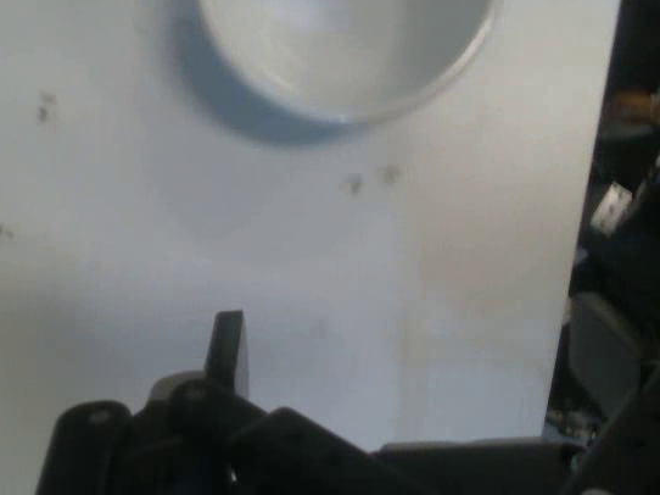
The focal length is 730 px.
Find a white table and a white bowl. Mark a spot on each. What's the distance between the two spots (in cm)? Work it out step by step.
White table: pixel (65, 216), depth ≈ 41.4 cm
White bowl: pixel (344, 9), depth ≈ 40.6 cm
Offset in the image plane ≈ 19.3 cm
Depth offset = 41.4 − 40.6 = 0.8 cm
Straight-line distance = √(offset in the image plane² + depth offset²) = √(19.3² + 0.8²) = 19.3 cm
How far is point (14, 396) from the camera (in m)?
0.413
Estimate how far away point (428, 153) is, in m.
0.410
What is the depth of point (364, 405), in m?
0.409
